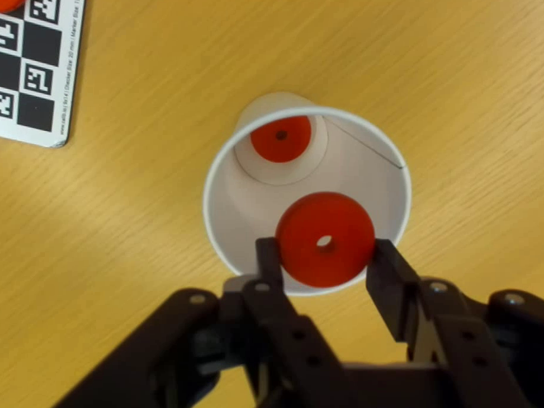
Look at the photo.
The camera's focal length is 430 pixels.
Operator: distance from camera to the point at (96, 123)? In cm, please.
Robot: 26.7 centimetres
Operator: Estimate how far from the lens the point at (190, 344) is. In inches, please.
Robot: 4.2 inches
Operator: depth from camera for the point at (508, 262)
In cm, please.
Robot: 34.5 centimetres
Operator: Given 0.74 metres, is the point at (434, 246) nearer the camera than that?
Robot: Yes
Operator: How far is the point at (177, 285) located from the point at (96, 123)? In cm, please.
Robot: 13.2 centimetres
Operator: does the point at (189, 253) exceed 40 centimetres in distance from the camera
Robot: No
